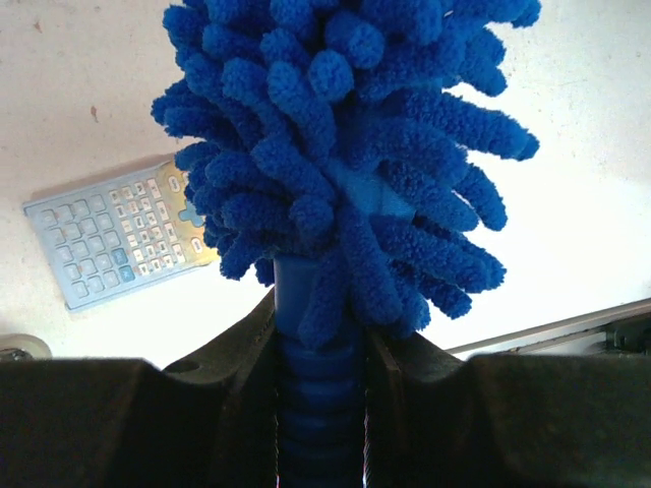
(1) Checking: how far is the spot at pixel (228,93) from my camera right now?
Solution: Roughly 3.3 in.
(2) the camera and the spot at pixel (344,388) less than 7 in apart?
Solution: Yes.
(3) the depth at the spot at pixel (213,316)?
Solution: I'd say 12.3 in.
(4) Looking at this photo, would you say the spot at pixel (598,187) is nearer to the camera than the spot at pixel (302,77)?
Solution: No.
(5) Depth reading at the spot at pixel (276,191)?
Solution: Its depth is about 3.6 in.
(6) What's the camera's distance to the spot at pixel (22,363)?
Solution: Estimated at 1.3 in.
